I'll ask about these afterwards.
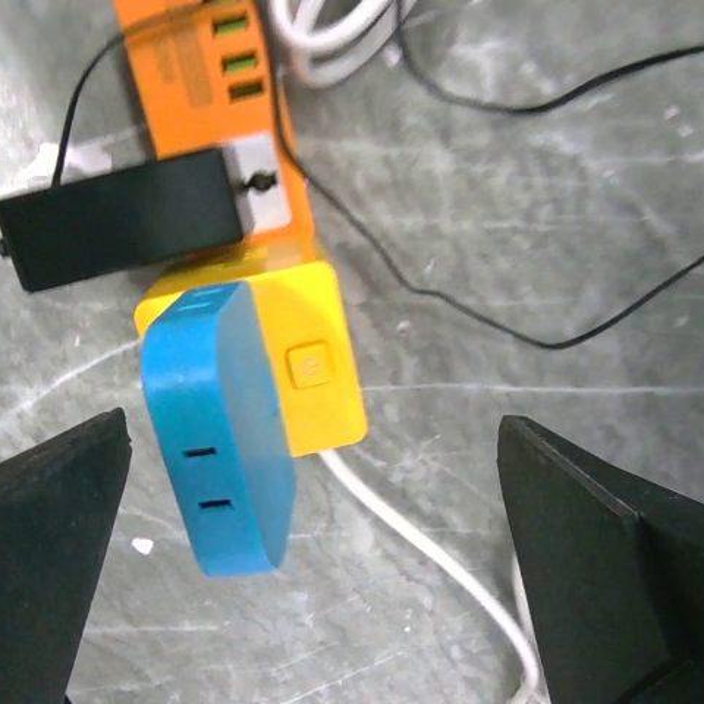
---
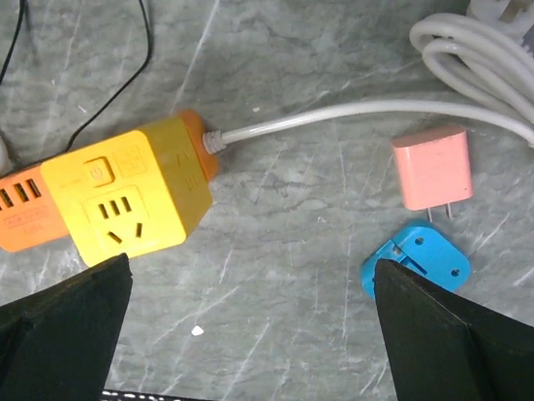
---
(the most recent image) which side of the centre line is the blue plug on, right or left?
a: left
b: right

b

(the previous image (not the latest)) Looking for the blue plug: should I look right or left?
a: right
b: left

b

